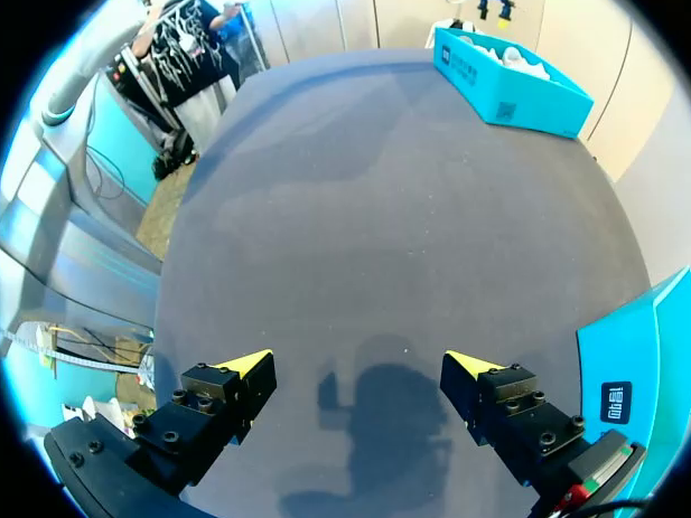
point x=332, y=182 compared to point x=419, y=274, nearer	point x=419, y=274
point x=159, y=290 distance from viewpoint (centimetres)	32.0
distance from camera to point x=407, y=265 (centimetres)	26.7
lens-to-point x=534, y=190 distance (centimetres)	27.9
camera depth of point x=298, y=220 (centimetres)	31.9
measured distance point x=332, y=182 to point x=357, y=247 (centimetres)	11.7
